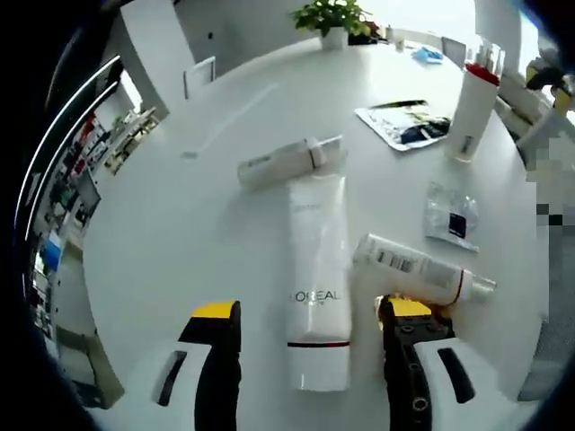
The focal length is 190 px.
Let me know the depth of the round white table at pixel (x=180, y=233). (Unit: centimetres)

20.1 centimetres.

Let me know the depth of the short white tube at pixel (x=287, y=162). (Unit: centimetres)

18.9 centimetres.

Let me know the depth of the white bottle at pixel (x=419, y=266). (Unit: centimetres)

10.8 centimetres.

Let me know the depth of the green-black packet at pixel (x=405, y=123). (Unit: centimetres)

22.1 centimetres.

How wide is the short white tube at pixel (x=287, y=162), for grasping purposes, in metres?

0.036 metres.

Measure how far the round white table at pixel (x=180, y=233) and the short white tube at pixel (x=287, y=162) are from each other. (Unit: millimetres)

160 millimetres.

